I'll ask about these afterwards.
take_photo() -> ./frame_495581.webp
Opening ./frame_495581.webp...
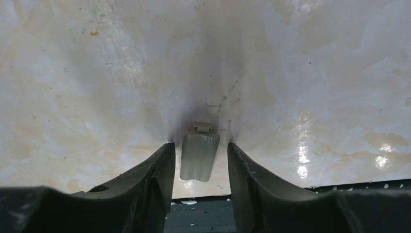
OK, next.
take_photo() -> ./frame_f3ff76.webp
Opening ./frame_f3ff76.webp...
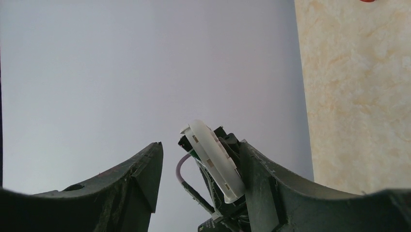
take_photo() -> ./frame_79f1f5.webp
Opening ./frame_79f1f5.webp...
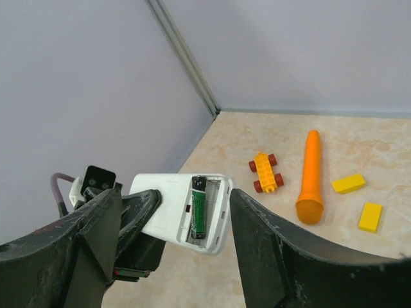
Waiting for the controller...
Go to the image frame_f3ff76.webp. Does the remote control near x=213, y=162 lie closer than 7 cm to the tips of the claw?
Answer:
Yes
